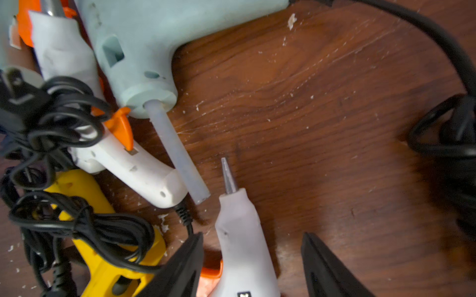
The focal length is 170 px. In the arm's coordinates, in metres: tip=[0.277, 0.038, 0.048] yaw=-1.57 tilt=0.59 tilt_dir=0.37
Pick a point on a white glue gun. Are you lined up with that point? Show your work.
White glue gun: pixel (239, 220)
Where the gripper would land: (260, 231)
Offset right in the picture ≈ -0.013 m
Offset up in the picture ≈ 0.007 m
Picture right, in the arm's axes = (cos(yaw), sin(yaw)) = (cos(-1.57), sin(-1.57)) = (0.001, -1.000)
Picture up, in the arm's axes = (-sin(yaw), cos(yaw)) = (1.000, 0.001)
Move = offset right * picture right + offset up * picture up = -0.013 * (0.001, -1.000) + 0.007 * (1.000, 0.001) = (0.007, 0.013) m
New position = tip + move = (0.277, 0.038) + (0.007, 0.013) = (0.284, 0.051) m
Distance to move = sqrt(0.007^2 + 0.013^2) = 0.015 m
Lined up (within 0.02 m)? 0.015 < 0.02, so yes
